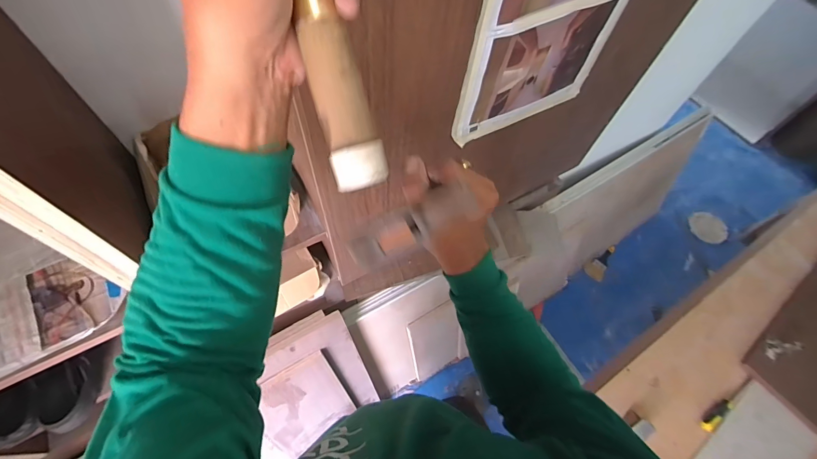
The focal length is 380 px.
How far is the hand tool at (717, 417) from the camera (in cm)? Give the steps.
Edges: (728, 400), (703, 430)
Actual size across the view ≈ 9.8 cm
Size in the image = √((728 - 703)² + (430 - 400)²) = 39 px
Distance from the camera = focal length · actual size / size in the image = 380 · 9.8 / 39 = 95.5 cm
